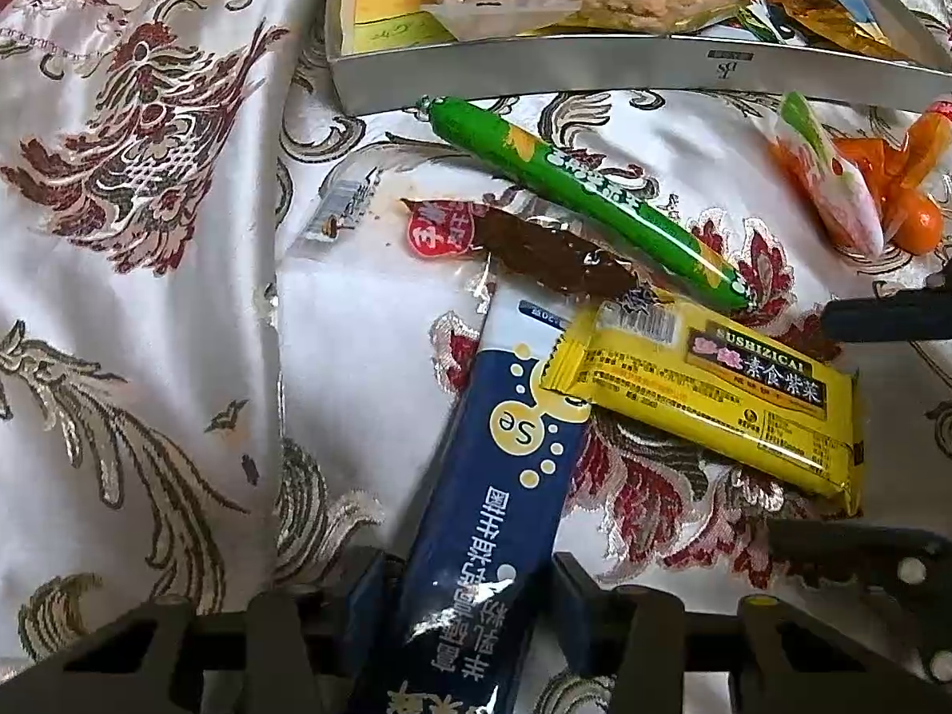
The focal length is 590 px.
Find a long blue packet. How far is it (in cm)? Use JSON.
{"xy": [445, 662], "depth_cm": 13.8}
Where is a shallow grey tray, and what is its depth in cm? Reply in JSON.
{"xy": [379, 81], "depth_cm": 23.0}
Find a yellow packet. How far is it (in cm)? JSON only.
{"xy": [676, 366], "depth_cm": 17.5}
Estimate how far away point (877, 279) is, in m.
0.212
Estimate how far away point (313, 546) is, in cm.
15.5
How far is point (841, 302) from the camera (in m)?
0.182
